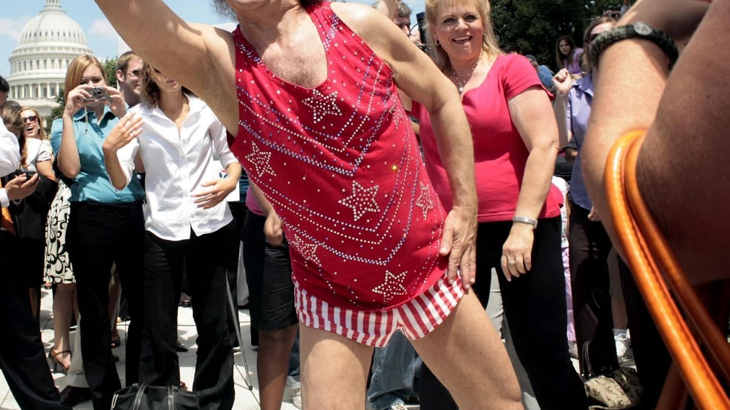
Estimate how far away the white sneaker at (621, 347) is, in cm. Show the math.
Opposite edges: (620, 333), (624, 362)
True span across the line of sight ≈ 22.1 cm
Apparent span = √((624 - 620)² + (362 - 333)²) = 29 px
Focal length ≈ 680 px
Distance = focal length · true span / apparent span = 680 · 22.1 / 29 = 518.2 cm
